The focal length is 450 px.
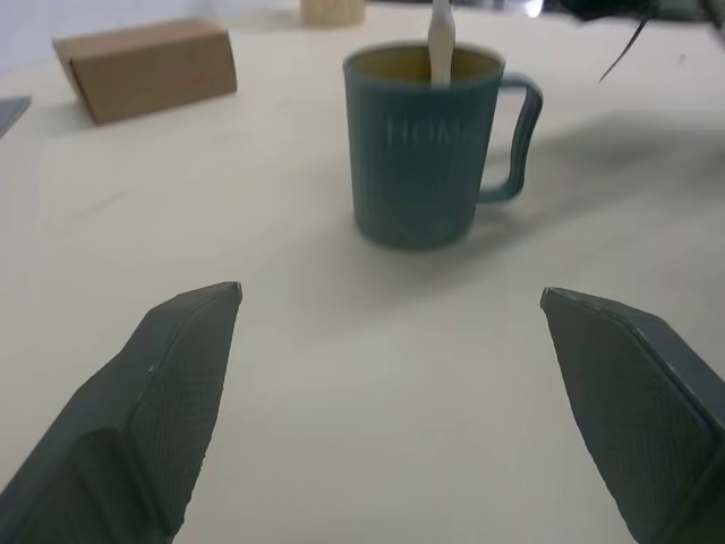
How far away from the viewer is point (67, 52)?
37.3 centimetres

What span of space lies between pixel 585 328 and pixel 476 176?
0.16 meters

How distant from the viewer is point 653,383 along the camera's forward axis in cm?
6.6

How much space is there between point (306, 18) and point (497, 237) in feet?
2.04

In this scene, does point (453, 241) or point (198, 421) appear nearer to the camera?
point (198, 421)

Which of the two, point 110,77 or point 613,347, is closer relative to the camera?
point 613,347

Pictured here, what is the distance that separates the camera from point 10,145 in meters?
0.38

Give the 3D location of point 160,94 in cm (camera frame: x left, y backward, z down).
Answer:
(19.2, -41.9, -17.0)

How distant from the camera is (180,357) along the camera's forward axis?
6.8 cm

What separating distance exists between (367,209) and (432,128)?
5.9 cm

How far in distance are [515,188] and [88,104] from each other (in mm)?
371

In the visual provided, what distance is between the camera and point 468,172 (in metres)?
0.22

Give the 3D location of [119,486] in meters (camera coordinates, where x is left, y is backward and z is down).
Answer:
(0.032, -0.057, 0.028)

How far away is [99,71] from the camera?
0.38 m

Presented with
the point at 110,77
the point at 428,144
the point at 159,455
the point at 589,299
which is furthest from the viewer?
the point at 110,77

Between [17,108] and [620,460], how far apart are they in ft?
1.84

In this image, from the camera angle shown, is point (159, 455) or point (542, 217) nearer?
point (159, 455)

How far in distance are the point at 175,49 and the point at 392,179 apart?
0.31 metres

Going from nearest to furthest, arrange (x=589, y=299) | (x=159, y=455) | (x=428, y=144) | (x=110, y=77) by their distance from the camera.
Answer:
(x=159, y=455), (x=589, y=299), (x=428, y=144), (x=110, y=77)

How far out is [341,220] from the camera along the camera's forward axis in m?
0.27

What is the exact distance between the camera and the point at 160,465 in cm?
6.2

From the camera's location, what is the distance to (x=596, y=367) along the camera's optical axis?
0.08 m

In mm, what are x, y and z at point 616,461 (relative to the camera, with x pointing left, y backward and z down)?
(-42, -73, 31)
